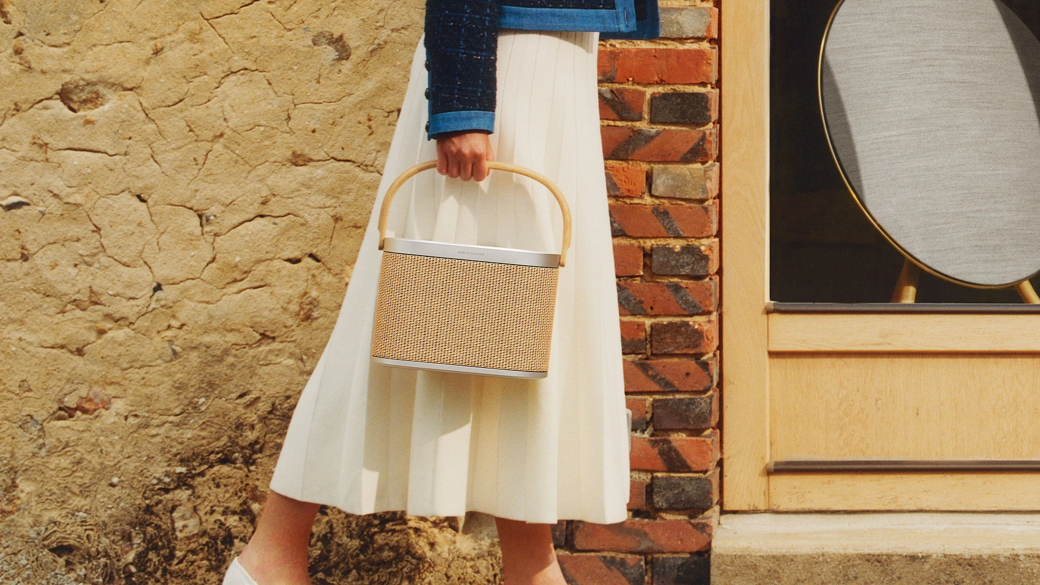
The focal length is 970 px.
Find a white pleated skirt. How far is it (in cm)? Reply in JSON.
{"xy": [478, 413], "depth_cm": 155.2}
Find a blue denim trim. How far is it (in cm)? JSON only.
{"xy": [461, 122], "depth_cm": 142.5}
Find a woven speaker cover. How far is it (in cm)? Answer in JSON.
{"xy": [464, 312], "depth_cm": 144.9}
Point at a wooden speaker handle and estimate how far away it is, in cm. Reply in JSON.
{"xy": [490, 165], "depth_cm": 146.0}
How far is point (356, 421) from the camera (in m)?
1.515
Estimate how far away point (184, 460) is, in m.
2.054
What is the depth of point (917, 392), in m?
2.204
